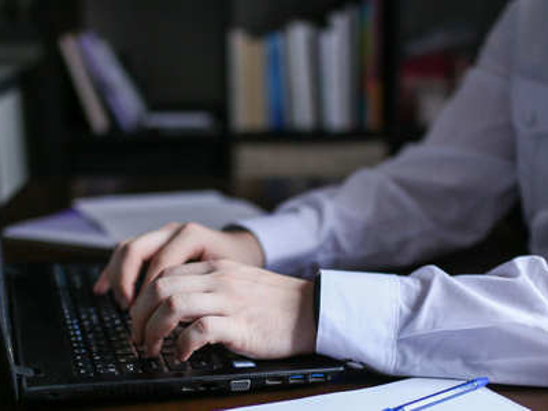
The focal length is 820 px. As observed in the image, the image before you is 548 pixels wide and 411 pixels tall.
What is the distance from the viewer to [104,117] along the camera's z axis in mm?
2456

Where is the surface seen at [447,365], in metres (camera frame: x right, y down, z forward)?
(0.13, 0.12, 0.62)

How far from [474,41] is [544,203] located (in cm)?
167

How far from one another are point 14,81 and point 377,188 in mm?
1704

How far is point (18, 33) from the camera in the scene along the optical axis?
2670 mm

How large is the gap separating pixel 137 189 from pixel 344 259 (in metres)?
0.57

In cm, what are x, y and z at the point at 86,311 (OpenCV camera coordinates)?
(-17, 10, 75)

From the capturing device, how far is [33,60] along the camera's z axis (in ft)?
8.57

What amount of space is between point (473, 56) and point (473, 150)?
5.19 feet

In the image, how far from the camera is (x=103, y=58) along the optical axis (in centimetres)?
237

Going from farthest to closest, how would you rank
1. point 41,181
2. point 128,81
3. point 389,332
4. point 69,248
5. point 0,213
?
point 128,81 > point 41,181 > point 0,213 > point 69,248 > point 389,332

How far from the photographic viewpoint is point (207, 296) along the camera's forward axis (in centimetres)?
63

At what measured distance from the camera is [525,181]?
42.2 inches

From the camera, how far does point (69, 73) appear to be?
243cm

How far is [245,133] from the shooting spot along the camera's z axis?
2.53m

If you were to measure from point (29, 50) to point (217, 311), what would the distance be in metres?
2.25

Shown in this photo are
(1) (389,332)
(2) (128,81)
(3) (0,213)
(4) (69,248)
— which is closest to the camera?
(1) (389,332)

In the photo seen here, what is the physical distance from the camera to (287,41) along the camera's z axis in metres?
2.41

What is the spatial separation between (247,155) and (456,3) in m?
0.86

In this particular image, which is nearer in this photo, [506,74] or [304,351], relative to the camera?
[304,351]

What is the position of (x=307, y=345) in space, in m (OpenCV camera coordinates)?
(0.03, 0.11, 0.64)

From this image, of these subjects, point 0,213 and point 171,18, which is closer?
point 0,213

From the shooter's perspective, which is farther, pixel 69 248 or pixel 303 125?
pixel 303 125
